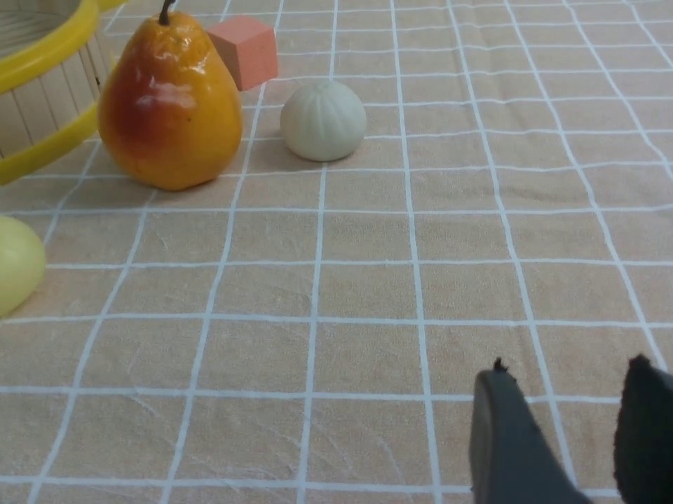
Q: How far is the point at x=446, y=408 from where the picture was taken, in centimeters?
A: 24.7 cm, roughly.
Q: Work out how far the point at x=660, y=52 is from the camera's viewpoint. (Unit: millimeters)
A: 461 mm.
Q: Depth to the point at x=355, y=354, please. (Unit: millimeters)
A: That's 268 mm.
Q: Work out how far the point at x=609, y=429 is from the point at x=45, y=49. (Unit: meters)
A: Looks like 0.339 m.
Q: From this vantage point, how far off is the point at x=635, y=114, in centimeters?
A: It's about 40.2 cm away.
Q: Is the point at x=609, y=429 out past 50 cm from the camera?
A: no
